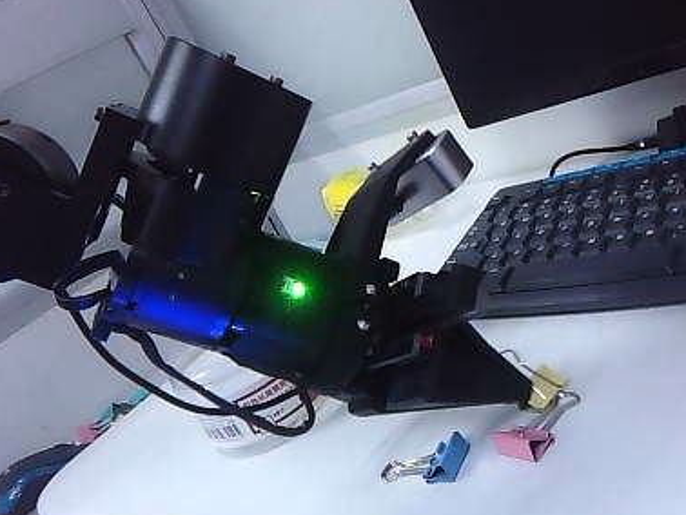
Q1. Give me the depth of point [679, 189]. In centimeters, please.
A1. 48.1 centimeters

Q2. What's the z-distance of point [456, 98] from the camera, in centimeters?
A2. 64.7 centimeters

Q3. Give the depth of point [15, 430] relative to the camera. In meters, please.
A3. 0.859 meters

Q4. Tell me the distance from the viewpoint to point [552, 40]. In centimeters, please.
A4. 56.4 centimeters

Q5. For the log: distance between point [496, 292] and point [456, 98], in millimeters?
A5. 199 millimeters

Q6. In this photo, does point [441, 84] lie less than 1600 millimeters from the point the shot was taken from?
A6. yes

